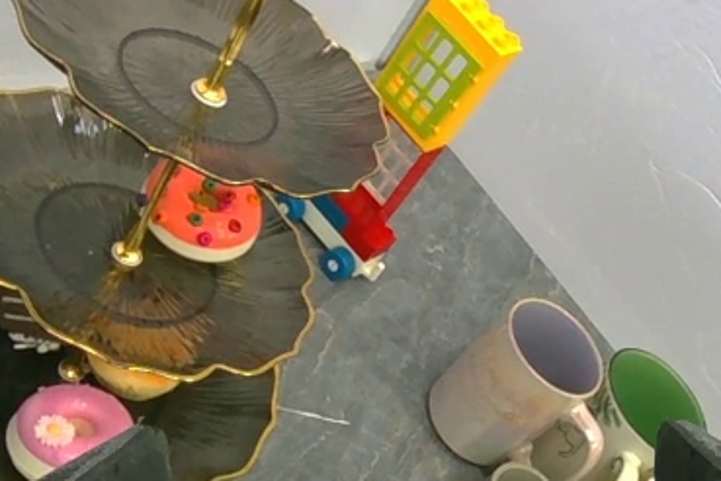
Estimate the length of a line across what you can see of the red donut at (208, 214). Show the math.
Real size ≈ 5.9 cm
Edge pixels: (156, 205), (258, 233)
Size in the image = √((258 − 156)² + (233 − 205)²) = 106 px
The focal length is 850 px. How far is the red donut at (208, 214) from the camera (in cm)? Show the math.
Distance from the camera = focal length × real size ÷ size in the image = 850 × 5.9 ÷ 106 = 47.3 cm
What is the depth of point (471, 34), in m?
0.56
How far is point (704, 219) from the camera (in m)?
0.81
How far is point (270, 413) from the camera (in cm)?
55.0
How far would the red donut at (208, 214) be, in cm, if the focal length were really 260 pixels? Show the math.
Distance from the camera = focal length × real size ÷ size in the image = 260 × 5.9 ÷ 106 = 14.5 cm
